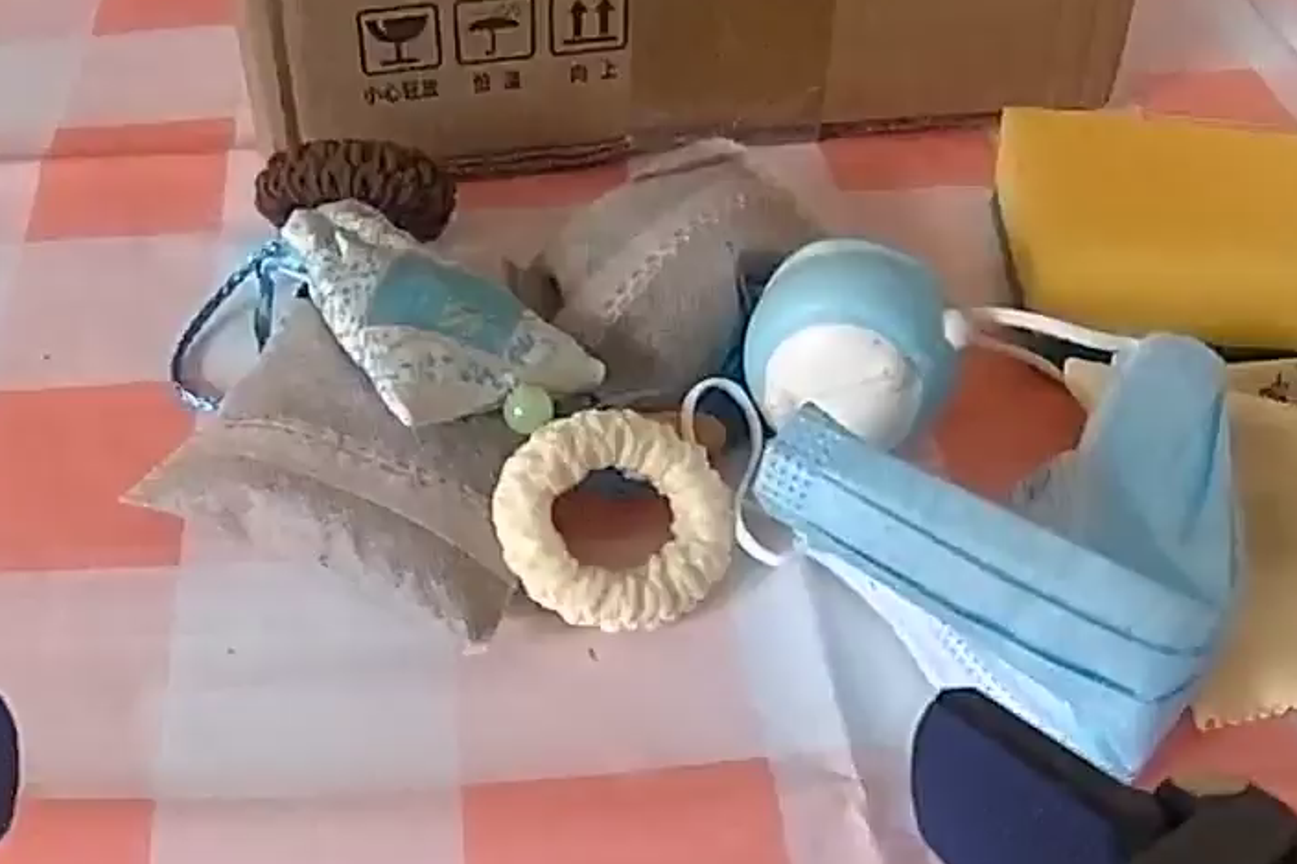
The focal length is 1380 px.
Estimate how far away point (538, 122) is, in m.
0.364
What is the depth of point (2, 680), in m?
0.259
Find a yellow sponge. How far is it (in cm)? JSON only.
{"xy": [1235, 238], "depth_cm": 29.4}
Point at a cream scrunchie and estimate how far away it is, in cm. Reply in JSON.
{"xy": [651, 595], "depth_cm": 25.6}
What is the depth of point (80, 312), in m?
0.339
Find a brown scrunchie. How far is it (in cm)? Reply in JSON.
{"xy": [395, 179], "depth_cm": 31.9}
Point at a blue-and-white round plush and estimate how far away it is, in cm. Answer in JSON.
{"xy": [855, 328], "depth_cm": 26.5}
